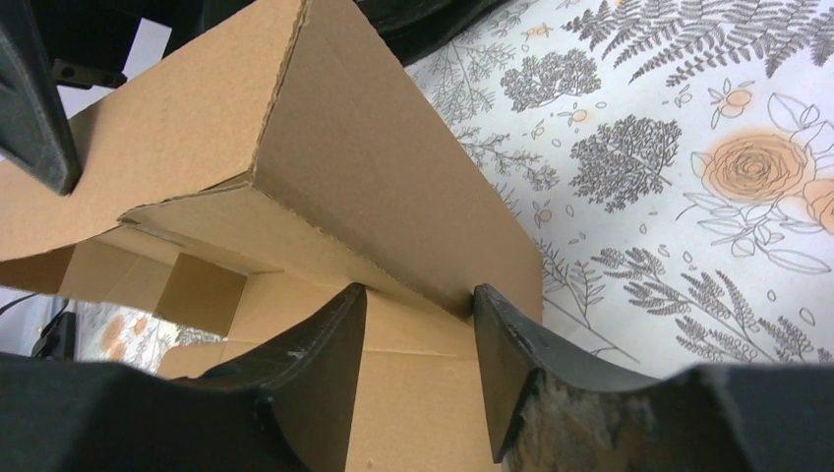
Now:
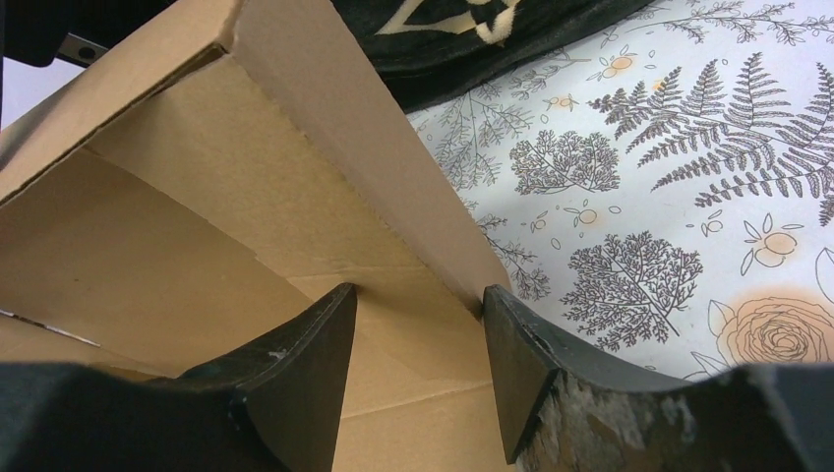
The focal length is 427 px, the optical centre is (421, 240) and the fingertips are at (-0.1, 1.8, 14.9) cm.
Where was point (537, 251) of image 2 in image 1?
[541, 152]
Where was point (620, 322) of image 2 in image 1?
[622, 187]
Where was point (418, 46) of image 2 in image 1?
[398, 7]
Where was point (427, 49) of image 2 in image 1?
[407, 8]
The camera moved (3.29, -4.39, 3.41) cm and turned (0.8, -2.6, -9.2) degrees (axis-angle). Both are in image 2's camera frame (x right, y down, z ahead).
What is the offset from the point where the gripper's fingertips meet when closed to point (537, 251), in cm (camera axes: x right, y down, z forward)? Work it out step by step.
Same point in image 1: (541, 152)
Lens distortion: small
Without the rotation = (541, 152) rotated by (-0.8, 2.6, 9.2) degrees = (574, 179)
Parallax in y = 179 − 251 = -72 px
Pixels from centre = 179 − 240 = -61 px
Depth = (focal length × move down − pixels from centre × move ahead) ÷ parallax = (427 × (-4.39) − (-61) × 3.41) ÷ (-72) = (-1874.53 − (-208.01)) ÷ (-72) = -1666.52 ÷ (-72) = 23.1 cm
Right of the camera = (x − centre x) × depth ÷ focal length = (537 − 421) × 23.1 ÷ 427 = 6.3 cm
Down from the camera = (y − centre y) × depth ÷ focal length = (251 − 240) × 23.1 ÷ 427 = 0.6 cm
From the fingertips = (right, down, depth) − fingertips = (6.3, 0.6, 23.1) − (-0.1, 1.8, 14.9) = (6.4, -1.2, 8.2) cm
Would the fingertips close on that exact spot? no
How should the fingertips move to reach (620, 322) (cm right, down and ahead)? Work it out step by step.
Same point in image 1: (622, 187)
Lens distortion: small
Without the rotation = (622, 187) rotated by (-0.8, 2.6, 9.2) degrees = (651, 227)
Parallax in y = 227 − 322 = -95 px
Pixels from centre = 227 − 240 = -13 px
Depth = (focal length × move down − pixels from centre × move ahead) ÷ parallax = (427 × (-4.39) − (-13) × 3.41) ÷ (-95) = (-1874.53 − (-44.33)) ÷ (-95) = -1830.2 ÷ (-95) = 19.3 cm
Right of the camera = (x − centre x) × depth ÷ focal length = (620 − 421) × 19.3 ÷ 427 = 9.0 cm
Down from the camera = (y − centre y) × depth ÷ focal length = (322 − 240) × 19.3 ÷ 427 = 3.7 cm
From the fingertips = (right, down, depth) − fingertips = (9.0, 3.7, 19.3) − (-0.1, 1.8, 14.9) = (9.1, 1.9, 4.4) cm
Would the fingertips close on that exact spot? no
